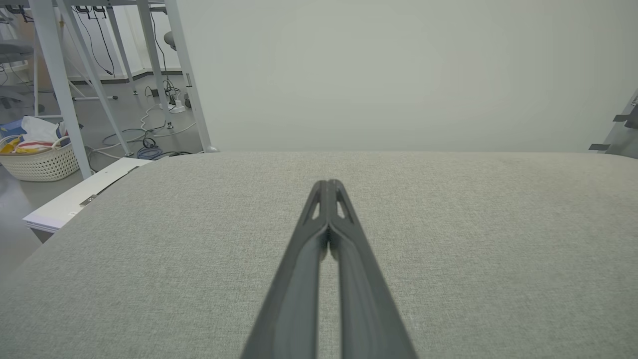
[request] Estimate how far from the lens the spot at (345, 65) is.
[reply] 58.9 cm
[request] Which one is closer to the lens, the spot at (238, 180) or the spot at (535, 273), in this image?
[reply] the spot at (535, 273)
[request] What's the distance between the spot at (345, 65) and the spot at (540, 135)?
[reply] 59.4 cm
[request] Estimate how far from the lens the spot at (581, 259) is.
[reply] 24.5 cm
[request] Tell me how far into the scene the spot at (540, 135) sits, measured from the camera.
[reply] 66.9 cm
